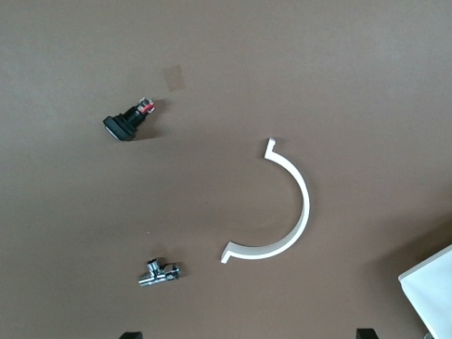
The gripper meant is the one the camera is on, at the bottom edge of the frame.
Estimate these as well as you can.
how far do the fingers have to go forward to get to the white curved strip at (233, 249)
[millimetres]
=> Roughly 363 mm
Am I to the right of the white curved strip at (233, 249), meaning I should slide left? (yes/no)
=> Yes
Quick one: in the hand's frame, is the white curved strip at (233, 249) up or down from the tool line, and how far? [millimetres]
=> Down by 40 mm
